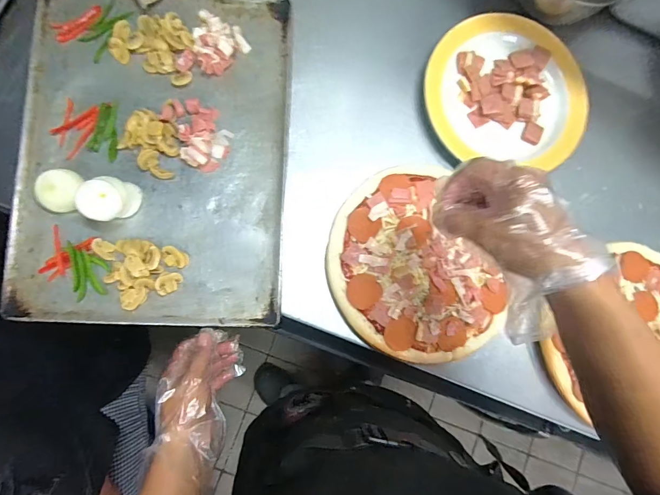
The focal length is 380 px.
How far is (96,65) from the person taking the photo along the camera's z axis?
0.503 m

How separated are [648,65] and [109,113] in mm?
898

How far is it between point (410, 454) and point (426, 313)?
0.218 m

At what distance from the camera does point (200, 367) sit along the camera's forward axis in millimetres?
422

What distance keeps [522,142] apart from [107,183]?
0.572 metres

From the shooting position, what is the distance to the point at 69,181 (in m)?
0.453

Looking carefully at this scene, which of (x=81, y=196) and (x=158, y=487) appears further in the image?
(x=81, y=196)

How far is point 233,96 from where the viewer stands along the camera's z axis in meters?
0.524

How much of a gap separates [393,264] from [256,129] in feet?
0.841

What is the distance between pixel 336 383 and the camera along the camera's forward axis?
129.5 cm

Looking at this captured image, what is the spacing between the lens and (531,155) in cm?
59.0

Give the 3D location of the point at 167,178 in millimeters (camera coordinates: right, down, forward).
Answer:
(-213, -89, 494)

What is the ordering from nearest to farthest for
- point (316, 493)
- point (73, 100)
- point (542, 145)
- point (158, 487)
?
1. point (316, 493)
2. point (158, 487)
3. point (73, 100)
4. point (542, 145)

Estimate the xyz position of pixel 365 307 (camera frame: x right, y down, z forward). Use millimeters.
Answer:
(45, 79, 492)

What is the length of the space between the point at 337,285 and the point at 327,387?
0.913 metres

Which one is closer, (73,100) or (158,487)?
(158,487)

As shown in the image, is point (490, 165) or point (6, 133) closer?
point (490, 165)

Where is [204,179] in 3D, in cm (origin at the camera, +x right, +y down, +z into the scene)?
(-16.7, -8.8, 50.2)

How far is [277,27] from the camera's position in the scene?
546 mm

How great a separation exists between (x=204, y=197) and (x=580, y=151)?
569 mm

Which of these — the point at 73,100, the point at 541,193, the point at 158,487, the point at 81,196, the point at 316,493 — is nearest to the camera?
the point at 316,493

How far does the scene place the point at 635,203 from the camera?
1.991 ft

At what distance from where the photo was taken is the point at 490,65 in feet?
1.951
